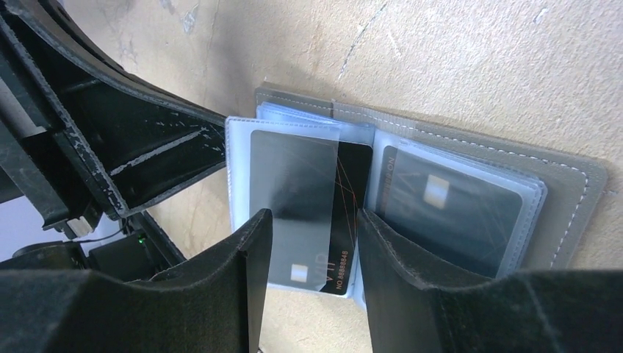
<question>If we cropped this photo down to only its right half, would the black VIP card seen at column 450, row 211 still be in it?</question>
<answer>yes</answer>
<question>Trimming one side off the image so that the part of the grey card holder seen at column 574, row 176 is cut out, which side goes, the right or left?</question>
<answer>right</answer>
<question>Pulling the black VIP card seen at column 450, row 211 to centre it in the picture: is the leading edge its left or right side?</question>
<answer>left</answer>
